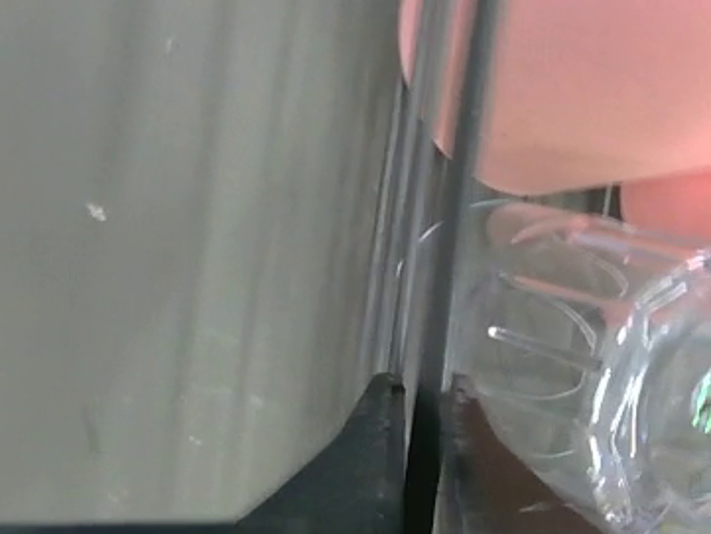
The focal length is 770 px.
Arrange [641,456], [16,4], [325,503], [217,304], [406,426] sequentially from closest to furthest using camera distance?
[325,503]
[406,426]
[641,456]
[16,4]
[217,304]

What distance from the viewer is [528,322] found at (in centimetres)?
17.1

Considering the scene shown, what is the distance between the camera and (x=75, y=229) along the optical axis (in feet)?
0.691

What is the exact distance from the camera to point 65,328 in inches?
8.34

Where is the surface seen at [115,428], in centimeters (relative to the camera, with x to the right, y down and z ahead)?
(-6.7, 4.5, 21.8)

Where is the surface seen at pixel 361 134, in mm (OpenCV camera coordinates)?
(2, -40, 236)

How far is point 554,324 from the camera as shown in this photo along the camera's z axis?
0.163 meters

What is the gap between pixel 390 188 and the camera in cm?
24.0

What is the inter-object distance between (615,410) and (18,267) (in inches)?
6.04

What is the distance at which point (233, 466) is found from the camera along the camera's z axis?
23.1 cm

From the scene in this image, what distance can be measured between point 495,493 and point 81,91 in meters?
0.166

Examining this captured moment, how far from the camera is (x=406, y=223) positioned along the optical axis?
9.49 inches

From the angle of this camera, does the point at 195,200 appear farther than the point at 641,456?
Yes

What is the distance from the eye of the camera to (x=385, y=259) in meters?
0.241

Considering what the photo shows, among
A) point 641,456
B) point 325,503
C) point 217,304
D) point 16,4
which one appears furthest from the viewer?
point 217,304

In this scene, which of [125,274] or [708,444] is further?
[125,274]

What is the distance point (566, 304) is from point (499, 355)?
2.3 cm

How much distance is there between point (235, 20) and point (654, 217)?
132 mm

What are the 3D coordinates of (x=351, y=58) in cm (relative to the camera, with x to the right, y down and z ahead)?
(-0.1, -6.2, 23.3)

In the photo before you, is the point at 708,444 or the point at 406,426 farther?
the point at 708,444

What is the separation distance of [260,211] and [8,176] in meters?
0.066

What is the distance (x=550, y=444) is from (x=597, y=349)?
2.4 cm

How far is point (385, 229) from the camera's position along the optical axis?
24.0cm
